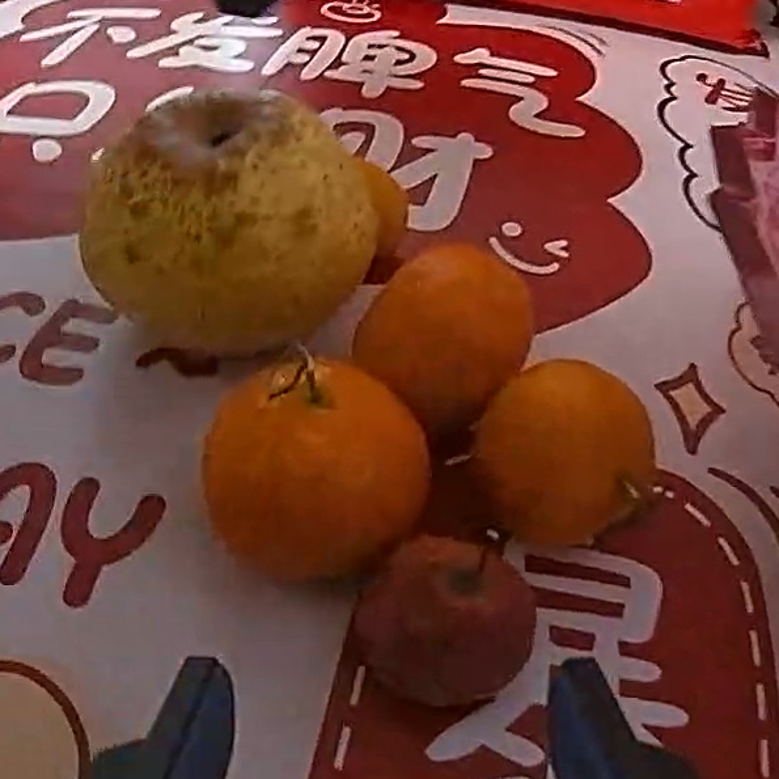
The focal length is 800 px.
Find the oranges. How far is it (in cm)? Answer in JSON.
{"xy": [316, 471], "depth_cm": 14.4}
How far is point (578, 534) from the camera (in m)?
0.160
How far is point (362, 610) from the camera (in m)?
0.148
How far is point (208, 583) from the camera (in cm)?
16.3
